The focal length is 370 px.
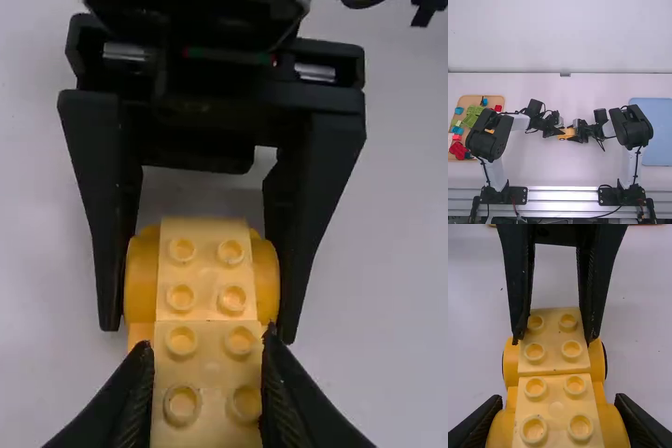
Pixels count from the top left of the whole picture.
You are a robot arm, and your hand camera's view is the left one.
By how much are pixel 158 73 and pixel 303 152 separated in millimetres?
52

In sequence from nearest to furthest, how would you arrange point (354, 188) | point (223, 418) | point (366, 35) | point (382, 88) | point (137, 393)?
point (137, 393) < point (223, 418) < point (354, 188) < point (382, 88) < point (366, 35)

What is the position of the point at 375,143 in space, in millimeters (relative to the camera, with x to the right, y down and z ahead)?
(92, -49, 226)

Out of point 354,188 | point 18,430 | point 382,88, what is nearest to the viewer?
point 18,430

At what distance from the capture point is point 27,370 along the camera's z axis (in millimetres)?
131

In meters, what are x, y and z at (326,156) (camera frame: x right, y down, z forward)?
(0.032, -0.022, 0.117)

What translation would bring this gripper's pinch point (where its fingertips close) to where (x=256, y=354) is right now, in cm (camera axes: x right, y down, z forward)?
(1.3, 0.0, 0.5)

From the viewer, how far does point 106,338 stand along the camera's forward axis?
0.463 ft

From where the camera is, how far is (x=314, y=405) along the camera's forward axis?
6.1 cm

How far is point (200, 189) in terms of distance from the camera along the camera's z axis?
188mm

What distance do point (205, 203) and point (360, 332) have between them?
9.2 cm

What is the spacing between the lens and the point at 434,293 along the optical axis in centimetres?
17.5

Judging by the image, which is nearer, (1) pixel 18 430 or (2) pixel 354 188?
(1) pixel 18 430

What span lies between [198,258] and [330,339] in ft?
0.243

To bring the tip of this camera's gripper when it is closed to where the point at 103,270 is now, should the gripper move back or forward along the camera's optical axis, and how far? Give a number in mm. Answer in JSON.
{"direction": "forward", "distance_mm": 26}

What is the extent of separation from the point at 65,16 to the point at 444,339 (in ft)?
0.995

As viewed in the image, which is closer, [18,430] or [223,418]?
[223,418]

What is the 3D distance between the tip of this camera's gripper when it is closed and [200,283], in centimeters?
2.7

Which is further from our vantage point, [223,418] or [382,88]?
[382,88]

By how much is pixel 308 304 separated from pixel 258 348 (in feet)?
0.218

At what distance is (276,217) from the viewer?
14.5 centimetres

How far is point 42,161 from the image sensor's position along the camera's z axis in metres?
0.182

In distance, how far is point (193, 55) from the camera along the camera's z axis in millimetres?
111

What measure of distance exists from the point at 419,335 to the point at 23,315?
16.8 cm

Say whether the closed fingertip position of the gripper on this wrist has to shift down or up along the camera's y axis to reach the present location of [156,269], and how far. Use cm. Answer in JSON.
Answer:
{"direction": "up", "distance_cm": 2.1}

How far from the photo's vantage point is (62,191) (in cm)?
17.5

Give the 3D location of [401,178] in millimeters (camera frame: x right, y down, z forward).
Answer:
(102, -26, 213)
